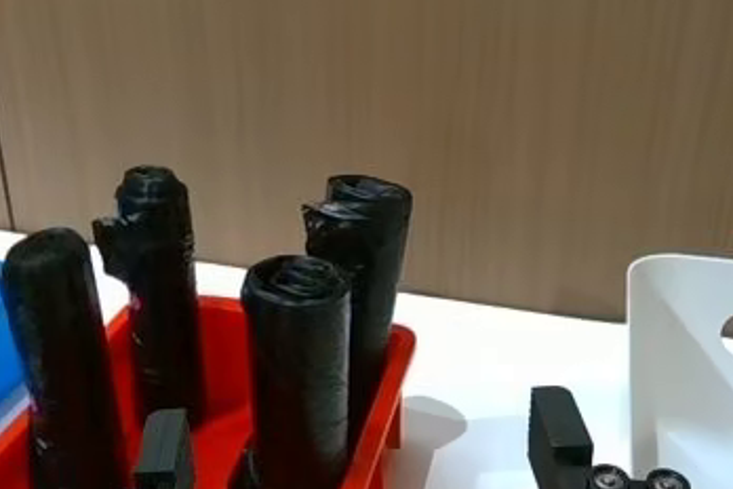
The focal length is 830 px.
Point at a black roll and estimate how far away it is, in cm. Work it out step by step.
Pixel: (76, 447)
Endpoints: (26, 376), (107, 364)
Apparent size = √((107 - 26)² + (376 - 364)²) = 82 px
Actual size ≈ 3.6 cm
Distance = focal length · actual size / apparent size = 830 · 3.6 / 82 = 36.4 cm
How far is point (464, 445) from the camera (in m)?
0.494
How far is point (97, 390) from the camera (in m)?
0.389
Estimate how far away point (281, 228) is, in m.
0.677
